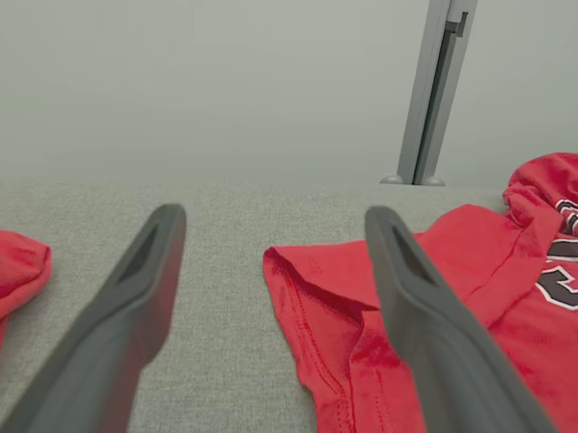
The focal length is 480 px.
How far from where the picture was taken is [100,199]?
0.412 m

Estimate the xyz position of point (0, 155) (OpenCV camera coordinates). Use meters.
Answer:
(-0.461, -0.097, 0.743)

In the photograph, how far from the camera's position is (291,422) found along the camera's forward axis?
0.735 ft

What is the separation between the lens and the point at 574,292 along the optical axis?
29.7 cm

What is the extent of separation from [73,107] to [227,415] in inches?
24.49

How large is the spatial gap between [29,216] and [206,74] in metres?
0.383

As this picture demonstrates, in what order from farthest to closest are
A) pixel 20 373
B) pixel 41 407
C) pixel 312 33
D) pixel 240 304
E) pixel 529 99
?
pixel 529 99 → pixel 312 33 → pixel 240 304 → pixel 20 373 → pixel 41 407

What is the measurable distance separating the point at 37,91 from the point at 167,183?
391 mm

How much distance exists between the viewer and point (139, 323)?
7.6 cm

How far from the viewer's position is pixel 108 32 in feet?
2.141

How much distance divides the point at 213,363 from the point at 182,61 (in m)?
0.535

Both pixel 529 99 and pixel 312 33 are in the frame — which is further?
pixel 529 99

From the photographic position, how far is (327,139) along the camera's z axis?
0.745m

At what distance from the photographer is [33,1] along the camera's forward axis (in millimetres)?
629

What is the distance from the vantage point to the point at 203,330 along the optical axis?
0.883 ft

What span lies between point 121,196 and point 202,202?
73 mm

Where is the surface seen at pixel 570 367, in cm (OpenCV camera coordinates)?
(14.9, 8.0, 25.1)

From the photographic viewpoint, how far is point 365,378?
240mm

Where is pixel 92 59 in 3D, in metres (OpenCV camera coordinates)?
(-0.286, -0.228, 0.670)

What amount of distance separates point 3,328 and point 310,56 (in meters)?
0.552

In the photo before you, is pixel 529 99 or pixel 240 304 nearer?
pixel 240 304

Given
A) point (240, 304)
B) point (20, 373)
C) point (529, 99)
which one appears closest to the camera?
point (20, 373)

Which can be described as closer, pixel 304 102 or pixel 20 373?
pixel 20 373
